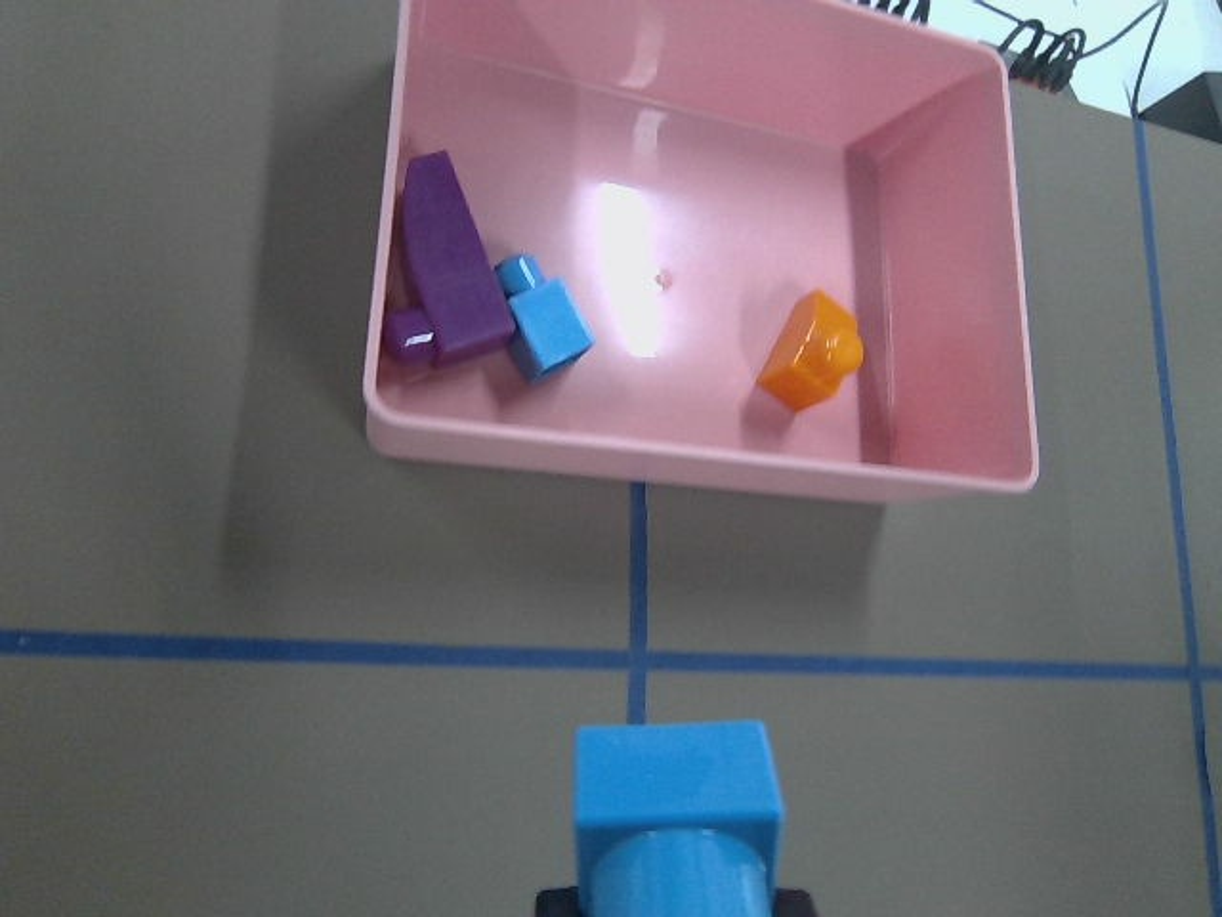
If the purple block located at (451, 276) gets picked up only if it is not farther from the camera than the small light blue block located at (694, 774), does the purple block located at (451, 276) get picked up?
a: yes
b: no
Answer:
b
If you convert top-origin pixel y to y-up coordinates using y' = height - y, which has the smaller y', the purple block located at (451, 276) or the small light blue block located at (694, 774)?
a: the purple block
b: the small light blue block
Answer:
b
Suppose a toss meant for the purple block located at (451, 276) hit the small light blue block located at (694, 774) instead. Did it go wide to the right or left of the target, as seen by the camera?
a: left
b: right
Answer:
b
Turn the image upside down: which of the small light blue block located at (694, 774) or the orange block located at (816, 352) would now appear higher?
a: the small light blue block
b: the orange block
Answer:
a
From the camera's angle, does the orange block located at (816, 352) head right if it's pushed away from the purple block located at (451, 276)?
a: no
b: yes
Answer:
b
